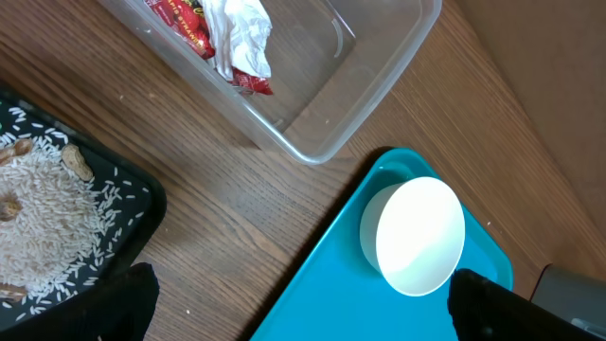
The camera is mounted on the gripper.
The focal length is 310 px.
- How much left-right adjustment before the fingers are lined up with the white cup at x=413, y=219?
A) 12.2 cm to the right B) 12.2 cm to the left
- A
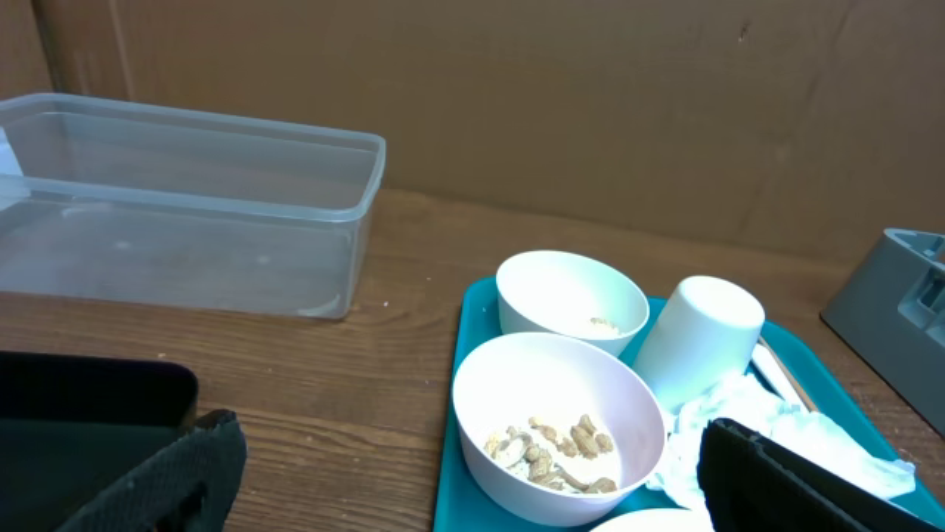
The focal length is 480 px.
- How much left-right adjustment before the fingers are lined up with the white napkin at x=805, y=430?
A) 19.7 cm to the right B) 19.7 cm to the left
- A
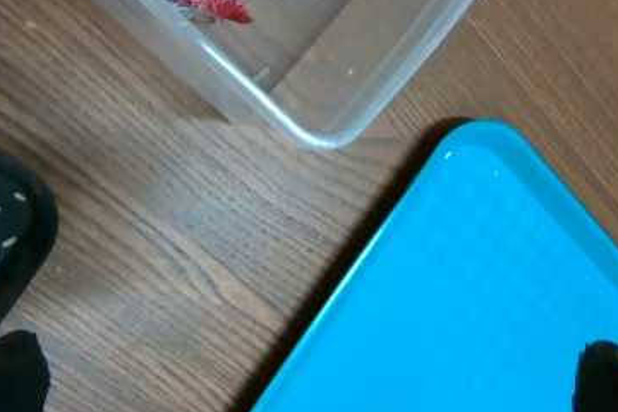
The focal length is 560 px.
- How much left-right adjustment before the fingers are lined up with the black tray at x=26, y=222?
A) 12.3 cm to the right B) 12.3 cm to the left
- B
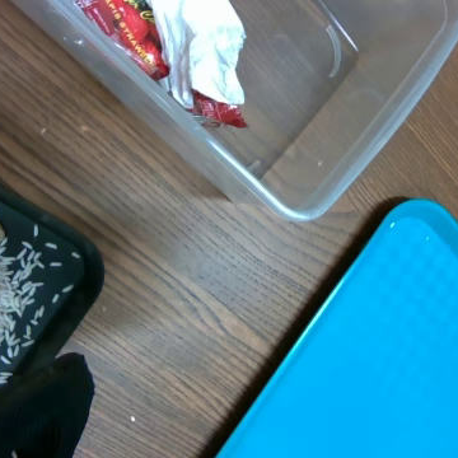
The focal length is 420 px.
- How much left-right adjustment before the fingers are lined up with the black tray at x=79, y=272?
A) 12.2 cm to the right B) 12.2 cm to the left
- B
